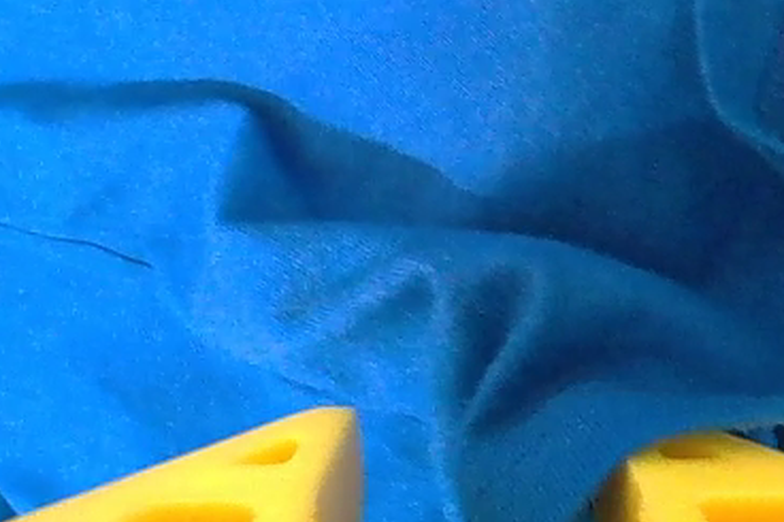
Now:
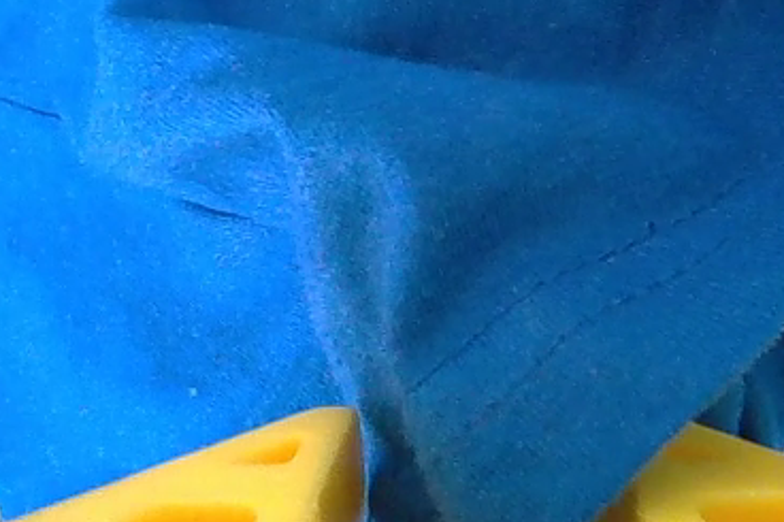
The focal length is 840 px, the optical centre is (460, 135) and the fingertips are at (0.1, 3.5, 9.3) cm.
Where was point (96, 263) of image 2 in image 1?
[189, 410]
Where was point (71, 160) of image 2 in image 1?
[160, 306]
